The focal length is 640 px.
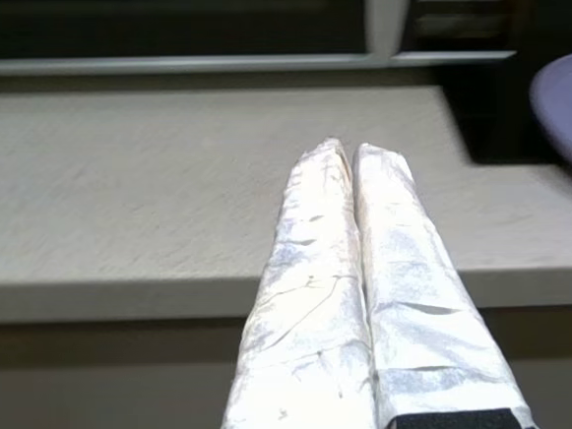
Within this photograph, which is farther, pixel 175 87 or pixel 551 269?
pixel 175 87

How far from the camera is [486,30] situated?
51.8cm

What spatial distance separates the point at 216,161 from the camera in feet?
1.553

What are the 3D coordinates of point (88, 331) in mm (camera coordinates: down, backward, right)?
(78, -433, -133)

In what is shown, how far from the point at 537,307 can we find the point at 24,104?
0.425 meters

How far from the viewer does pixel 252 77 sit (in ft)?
1.832

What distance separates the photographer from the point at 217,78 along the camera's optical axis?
0.559 meters

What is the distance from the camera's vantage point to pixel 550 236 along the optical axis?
0.418 m

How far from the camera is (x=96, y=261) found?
1.327 ft

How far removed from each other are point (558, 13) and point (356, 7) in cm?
27.2

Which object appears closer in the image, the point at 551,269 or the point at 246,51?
the point at 551,269

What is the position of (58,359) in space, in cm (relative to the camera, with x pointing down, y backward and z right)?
(10.2, -45.2, -15.9)

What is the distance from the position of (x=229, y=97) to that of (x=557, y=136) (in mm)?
257

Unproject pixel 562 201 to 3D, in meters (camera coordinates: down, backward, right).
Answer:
(-0.009, -0.442, 0.191)

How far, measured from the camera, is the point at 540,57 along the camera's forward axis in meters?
0.581

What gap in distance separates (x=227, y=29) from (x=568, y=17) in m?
0.360

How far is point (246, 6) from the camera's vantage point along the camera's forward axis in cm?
50.0

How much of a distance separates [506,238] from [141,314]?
0.792ft

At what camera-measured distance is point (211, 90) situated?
54.5 cm
